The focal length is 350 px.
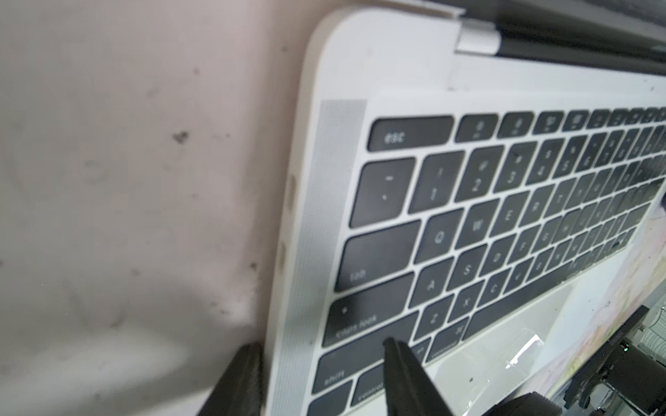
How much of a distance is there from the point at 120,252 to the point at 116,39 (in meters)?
0.033

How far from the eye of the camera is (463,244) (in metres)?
0.115

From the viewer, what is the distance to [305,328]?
0.087m

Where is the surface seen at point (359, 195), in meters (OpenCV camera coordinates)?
(0.005, -0.003, 0.074)

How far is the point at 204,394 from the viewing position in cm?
9.1

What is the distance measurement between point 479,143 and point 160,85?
7.6 centimetres

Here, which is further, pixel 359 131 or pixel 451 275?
pixel 451 275

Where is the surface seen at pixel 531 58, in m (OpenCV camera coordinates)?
(0.049, -0.035, 0.085)

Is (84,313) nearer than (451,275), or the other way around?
(84,313)

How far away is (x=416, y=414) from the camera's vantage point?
0.079 meters

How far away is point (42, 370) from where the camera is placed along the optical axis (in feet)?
0.210

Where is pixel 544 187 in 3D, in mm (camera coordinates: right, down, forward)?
(76, -8, 131)

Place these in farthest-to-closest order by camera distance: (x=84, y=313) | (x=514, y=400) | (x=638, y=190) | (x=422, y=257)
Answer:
(x=514, y=400) > (x=638, y=190) > (x=422, y=257) > (x=84, y=313)

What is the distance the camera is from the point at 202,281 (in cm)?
7.3

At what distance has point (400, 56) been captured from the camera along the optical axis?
0.202 ft

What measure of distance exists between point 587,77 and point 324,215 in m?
0.096

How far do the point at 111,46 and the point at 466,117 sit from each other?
72 mm

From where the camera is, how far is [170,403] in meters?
0.086

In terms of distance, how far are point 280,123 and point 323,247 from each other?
26 mm

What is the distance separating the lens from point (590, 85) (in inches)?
4.34

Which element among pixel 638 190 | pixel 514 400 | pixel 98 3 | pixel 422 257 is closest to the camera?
pixel 98 3

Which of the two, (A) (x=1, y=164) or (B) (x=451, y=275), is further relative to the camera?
(B) (x=451, y=275)

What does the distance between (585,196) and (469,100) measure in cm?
11.7
